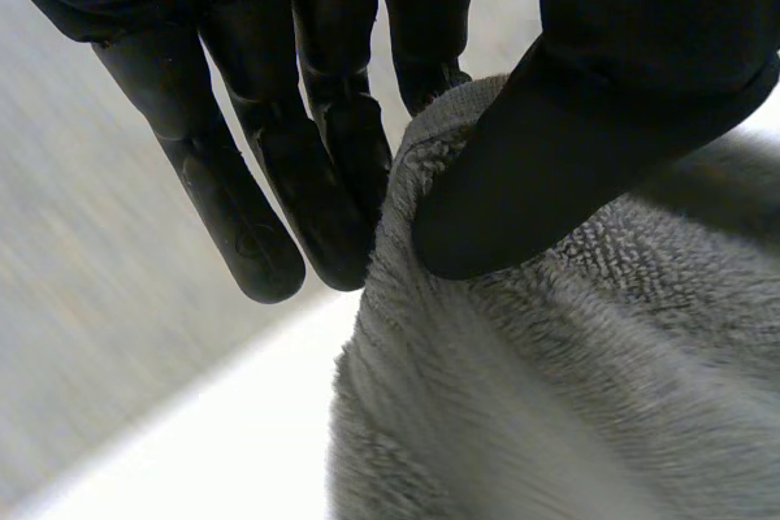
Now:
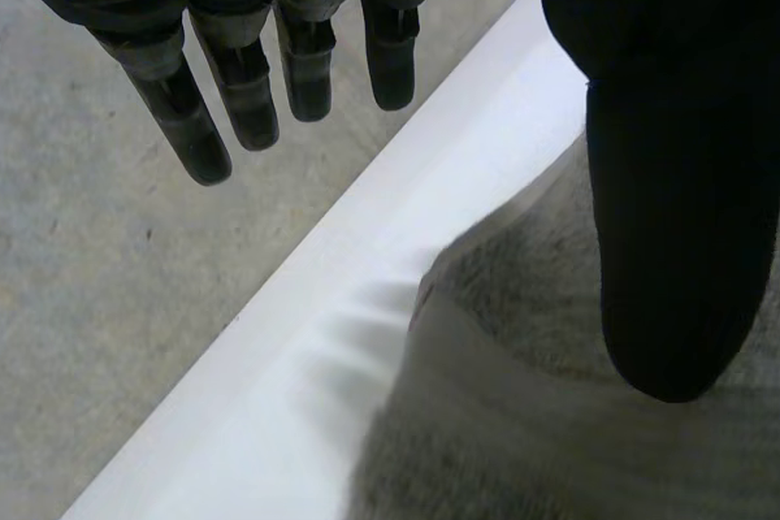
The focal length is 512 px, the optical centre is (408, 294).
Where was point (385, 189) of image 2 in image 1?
[350, 298]
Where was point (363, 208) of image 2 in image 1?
[331, 306]
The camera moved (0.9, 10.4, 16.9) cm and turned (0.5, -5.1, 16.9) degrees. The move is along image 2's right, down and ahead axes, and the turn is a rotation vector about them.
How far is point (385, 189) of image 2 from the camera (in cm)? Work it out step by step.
Same point in image 1: (350, 298)
Lens distortion: small
Without the rotation = (350, 298) rotated by (-0.5, 5.1, -16.9) degrees = (399, 312)
Shift in y = 312 - 189 = 123 px
Pixels from centre = 312 - 294 = 18 px
Depth = (focal length * move down - pixels from centre * move ahead) / shift = (512 * 10.4 - 18 * 16.9) / 123 = (5324.8 - 304.2) / 123 = 5020.6 / 123 = 40.8 cm
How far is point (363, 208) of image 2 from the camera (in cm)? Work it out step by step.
Same point in image 1: (331, 306)
Lens distortion: small
Without the rotation = (331, 306) rotated by (-0.5, 5.1, -16.9) degrees = (384, 325)
Shift in y = 325 - 208 = 117 px
Pixels from centre = 325 - 294 = 31 px
Depth = (focal length * move down - pixels from centre * move ahead) / shift = (512 * 10.4 - 31 * 16.9) / 117 = (5324.8 - 523.9) / 117 = 4800.9 / 117 = 41.0 cm
